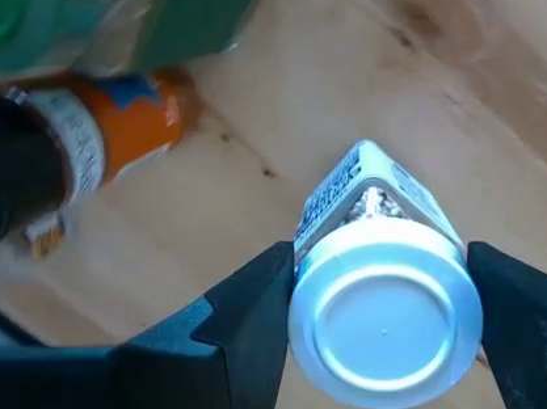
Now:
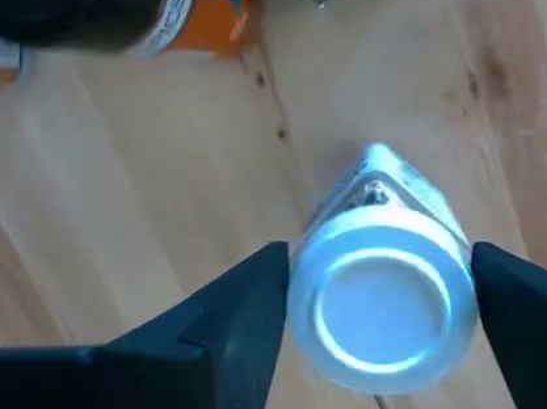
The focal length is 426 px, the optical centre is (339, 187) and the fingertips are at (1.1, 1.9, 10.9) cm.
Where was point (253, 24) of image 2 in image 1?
[190, 98]
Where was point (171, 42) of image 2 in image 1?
[104, 171]
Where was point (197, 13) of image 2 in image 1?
[114, 134]
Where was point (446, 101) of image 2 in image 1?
[388, 68]
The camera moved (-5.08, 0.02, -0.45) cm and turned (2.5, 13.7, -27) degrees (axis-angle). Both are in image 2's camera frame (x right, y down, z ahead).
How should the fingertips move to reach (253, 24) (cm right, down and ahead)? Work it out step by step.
In image 1: (190, 98)
Lens distortion: small
Without the rotation = (190, 98) rotated by (-2.5, -13.7, 27) degrees = (131, 20)
Parallax in x = 131 - 253 = -122 px
Pixels from centre = 131 - 339 = -208 px
Depth = (focal length * move right - pixels from centre * move ahead) / parallax = (426 * (-5.08) - (-208) * (-0.45)) / (-122) = (-2164.08 - 93.6) / (-122) = -2257.68 / (-122) = 18.5 cm
Right of the camera = (x - centre x) * depth / focal length = (253 - 339) * 18.5 / 426 = -3.7 cm
Down from the camera = (y - centre y) * depth / focal length = (24 - 187) * 18.5 / 426 = -7.1 cm
From the fingertips = (right, down, depth) - fingertips = (-3.7, -7.1, 18.5) - (1.1, 1.9, 10.9) = (-4.8, -9.0, 7.6) cm
If I closed now, would that point be between the fingertips? no
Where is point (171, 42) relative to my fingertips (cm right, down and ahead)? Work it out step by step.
In image 1: (104, 171)
Lens distortion: small
Without the rotation = (104, 171) rotated by (-2.5, -13.7, 27) degrees = (-9, 39)
Parallax in x = -9 - 171 = -180 px
Pixels from centre = -9 - 339 = -348 px
Depth = (focal length * move right - pixels from centre * move ahead) / parallax = (426 * (-5.08) - (-348) * (-0.45)) / (-180) = (-2164.08 - 156.6) / (-180) = -2320.68 / (-180) = 12.9 cm
Right of the camera = (x - centre x) * depth / focal length = (171 - 339) * 12.9 / 426 = -5.1 cm
Down from the camera = (y - centre y) * depth / focal length = (42 - 187) * 12.9 / 426 = -4.4 cm
From the fingertips = (right, down, depth) - fingertips = (-5.1, -4.4, 12.9) - (1.1, 1.9, 10.9) = (-6.2, -6.3, 2.0) cm
If I closed now, would that point be between the fingertips? no
